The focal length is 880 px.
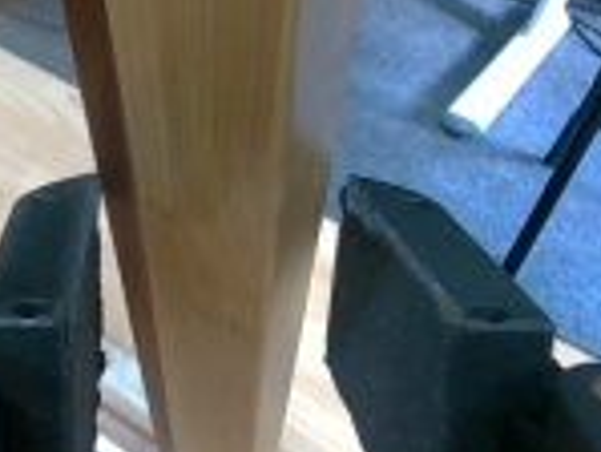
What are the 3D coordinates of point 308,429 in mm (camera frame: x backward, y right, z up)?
(-340, 2, -77)

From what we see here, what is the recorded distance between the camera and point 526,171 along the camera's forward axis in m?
1.503

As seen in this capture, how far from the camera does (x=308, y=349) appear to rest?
0.368 meters

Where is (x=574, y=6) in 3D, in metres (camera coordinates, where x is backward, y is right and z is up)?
(-1.894, 0.538, 0.445)

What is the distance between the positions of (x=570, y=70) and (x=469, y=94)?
0.287 metres

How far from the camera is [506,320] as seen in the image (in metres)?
0.079

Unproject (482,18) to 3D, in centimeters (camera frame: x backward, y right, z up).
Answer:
(-183.5, 34.9, 41.4)

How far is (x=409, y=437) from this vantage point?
0.087 metres

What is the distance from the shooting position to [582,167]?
1532 mm

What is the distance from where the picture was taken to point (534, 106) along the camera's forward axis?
164.1 cm

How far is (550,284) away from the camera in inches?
52.18

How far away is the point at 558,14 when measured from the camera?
1.712 m

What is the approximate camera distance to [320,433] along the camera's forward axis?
1.112 feet
